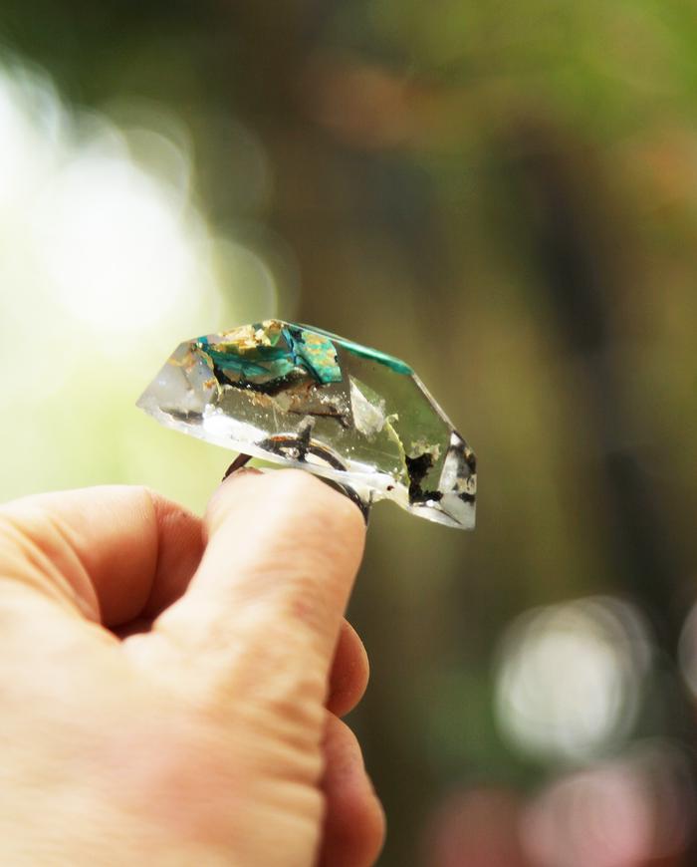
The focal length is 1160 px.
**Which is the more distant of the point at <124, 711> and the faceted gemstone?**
the faceted gemstone

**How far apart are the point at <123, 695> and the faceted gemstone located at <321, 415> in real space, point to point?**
0.045 metres

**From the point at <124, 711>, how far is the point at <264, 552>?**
0.021 metres

